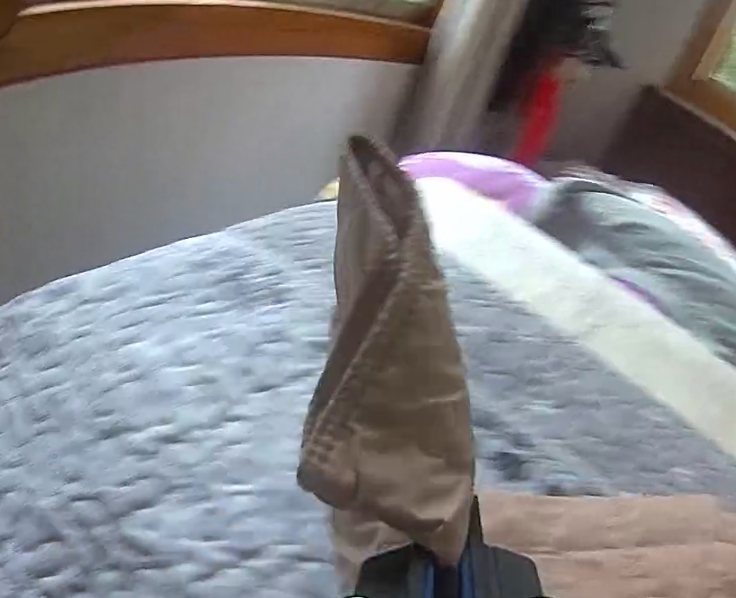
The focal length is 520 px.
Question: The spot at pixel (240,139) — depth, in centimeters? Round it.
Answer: 132 centimeters

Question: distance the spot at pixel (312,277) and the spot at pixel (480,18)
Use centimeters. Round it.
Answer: 149 centimeters

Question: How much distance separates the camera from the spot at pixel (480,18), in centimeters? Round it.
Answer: 153 centimeters

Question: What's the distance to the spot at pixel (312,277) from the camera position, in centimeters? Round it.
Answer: 44 centimeters

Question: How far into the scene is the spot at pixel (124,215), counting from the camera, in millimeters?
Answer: 1158 millimeters

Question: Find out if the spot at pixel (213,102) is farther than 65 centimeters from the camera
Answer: Yes

